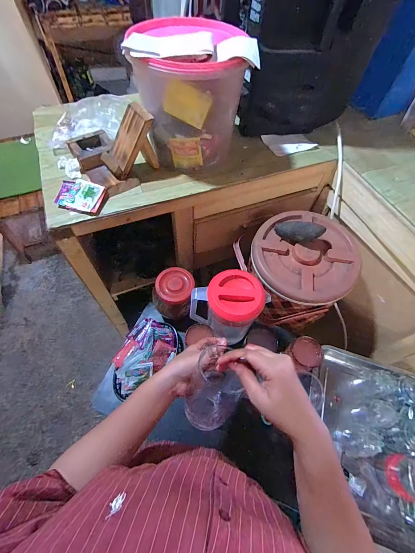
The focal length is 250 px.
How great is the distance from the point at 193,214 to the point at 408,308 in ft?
2.118

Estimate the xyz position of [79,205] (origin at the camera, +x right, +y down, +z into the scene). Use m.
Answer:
(-0.286, -0.158, 0.565)

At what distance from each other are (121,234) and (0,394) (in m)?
1.275

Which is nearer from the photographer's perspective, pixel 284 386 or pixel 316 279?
pixel 284 386

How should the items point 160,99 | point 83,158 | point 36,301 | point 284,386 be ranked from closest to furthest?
point 284,386
point 160,99
point 83,158
point 36,301

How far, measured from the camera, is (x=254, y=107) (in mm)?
698

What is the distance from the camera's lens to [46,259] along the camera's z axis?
5.701ft

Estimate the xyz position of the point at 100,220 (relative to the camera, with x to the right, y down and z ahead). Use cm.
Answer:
(-24.5, -12.8, 58.2)

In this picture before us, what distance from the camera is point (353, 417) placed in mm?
663

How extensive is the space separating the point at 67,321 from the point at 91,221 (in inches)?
46.61

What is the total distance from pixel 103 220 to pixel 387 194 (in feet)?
2.354

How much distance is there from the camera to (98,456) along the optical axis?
0.356 m

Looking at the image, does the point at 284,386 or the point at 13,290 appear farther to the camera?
the point at 13,290

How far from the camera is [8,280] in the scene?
1634 mm

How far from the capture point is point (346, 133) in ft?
2.909

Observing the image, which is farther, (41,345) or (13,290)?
(13,290)

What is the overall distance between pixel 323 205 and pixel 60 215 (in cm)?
77.1

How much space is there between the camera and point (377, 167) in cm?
70.5

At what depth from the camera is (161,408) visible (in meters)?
0.392

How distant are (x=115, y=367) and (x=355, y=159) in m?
0.861

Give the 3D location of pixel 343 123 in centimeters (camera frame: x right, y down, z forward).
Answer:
(46.4, -52.5, 86.7)

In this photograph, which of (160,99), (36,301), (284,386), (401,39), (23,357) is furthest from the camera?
(36,301)

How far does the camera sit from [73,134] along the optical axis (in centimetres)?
68.3
